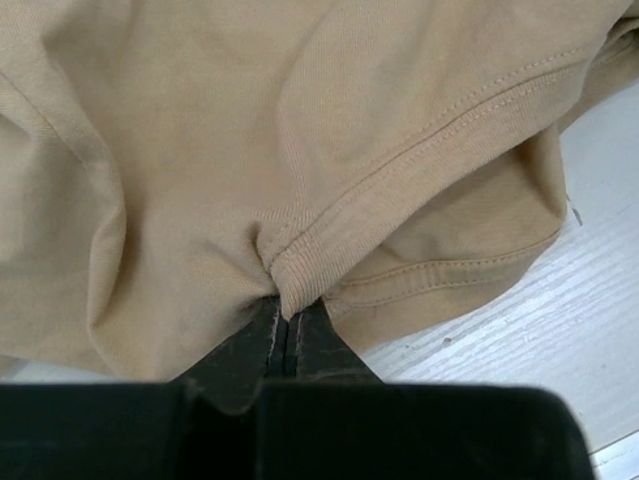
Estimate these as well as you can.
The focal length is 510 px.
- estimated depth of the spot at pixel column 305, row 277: 14.0 cm
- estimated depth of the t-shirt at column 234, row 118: 20.2 cm
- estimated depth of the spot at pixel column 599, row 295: 21.7 cm
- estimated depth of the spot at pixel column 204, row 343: 17.0 cm
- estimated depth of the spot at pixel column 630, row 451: 21.4 cm
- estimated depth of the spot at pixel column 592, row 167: 21.9 cm
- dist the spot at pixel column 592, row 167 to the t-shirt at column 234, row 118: 15.3 cm
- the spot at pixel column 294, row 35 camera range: 20.5 cm
